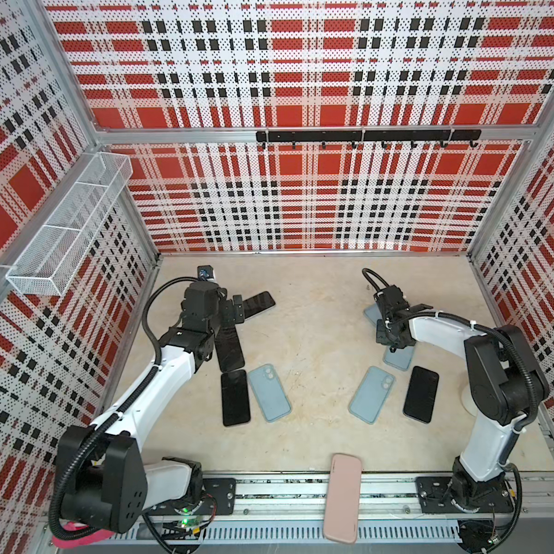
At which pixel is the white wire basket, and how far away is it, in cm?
(40, 267), 68.7 cm
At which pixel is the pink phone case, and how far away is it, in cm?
(342, 508), 71.8 cm
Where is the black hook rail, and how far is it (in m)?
(289, 135), 0.894 m
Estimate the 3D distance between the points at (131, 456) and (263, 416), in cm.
48.2
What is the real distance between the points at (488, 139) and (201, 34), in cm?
78.4
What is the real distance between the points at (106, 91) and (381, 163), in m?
0.75
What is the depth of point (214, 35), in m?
0.75
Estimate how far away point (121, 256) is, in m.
1.07
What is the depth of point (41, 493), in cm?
73.2
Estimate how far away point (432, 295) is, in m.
1.11
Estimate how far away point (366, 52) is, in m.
0.78
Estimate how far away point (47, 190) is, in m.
0.76
